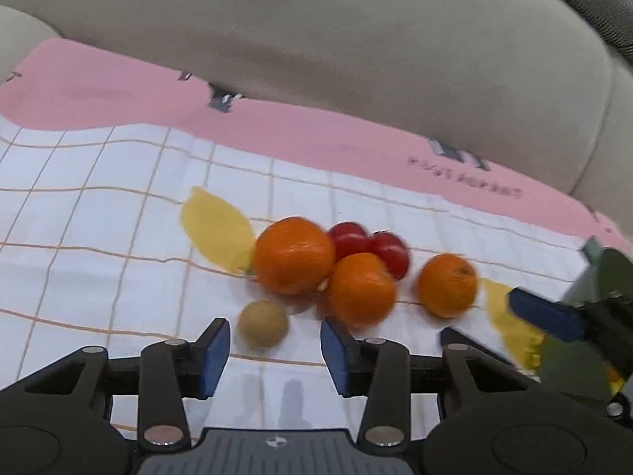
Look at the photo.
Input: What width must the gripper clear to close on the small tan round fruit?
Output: Around 0.029 m.
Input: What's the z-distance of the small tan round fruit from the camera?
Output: Around 0.191 m.
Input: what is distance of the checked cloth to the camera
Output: Around 0.219 m.
